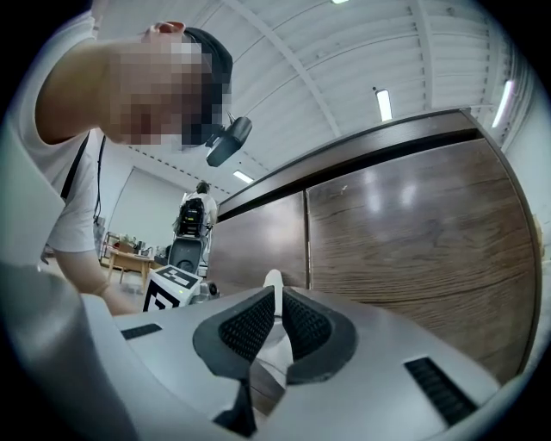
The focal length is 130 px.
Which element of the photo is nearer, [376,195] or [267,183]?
[376,195]

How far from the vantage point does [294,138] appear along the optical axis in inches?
94.66

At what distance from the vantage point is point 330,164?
23.2cm

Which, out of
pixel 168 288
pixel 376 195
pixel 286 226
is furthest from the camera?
pixel 286 226

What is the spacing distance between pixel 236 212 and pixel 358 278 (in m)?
0.39

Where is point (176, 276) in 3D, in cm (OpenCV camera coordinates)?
(-14.3, 7.6, 14.4)

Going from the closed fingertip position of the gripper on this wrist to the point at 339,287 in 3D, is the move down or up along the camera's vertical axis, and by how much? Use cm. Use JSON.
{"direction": "down", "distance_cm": 4.3}

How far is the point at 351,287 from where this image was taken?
0.517 ft

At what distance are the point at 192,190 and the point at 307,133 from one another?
3678mm

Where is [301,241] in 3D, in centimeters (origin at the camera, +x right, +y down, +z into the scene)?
(3.8, 3.7, 22.9)

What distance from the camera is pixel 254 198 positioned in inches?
14.01

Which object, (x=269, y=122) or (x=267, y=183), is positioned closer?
(x=267, y=183)

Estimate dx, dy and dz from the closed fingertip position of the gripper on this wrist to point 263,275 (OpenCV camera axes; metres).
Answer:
(-0.030, 0.062, 0.156)

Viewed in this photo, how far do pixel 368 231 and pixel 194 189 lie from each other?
15.168 feet

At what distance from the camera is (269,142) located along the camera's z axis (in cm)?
251.2

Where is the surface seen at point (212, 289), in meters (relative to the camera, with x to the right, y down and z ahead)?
(-0.103, 0.104, 0.170)

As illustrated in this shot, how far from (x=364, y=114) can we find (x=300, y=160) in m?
2.72

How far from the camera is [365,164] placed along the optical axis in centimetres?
19.9

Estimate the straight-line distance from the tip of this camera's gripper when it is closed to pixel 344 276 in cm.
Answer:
12.0

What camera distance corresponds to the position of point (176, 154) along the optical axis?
2.59m

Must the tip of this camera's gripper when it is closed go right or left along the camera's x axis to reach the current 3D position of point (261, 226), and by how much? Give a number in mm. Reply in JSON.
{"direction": "left", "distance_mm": 38}

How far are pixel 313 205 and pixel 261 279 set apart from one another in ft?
0.61

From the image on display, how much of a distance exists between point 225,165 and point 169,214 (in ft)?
7.14

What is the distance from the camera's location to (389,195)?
15.5 centimetres

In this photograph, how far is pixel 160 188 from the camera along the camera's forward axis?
292.9cm

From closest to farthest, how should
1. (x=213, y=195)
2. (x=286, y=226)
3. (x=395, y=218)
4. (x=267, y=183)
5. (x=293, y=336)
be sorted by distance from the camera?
1. (x=293, y=336)
2. (x=395, y=218)
3. (x=286, y=226)
4. (x=267, y=183)
5. (x=213, y=195)

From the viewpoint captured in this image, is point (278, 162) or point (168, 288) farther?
point (278, 162)
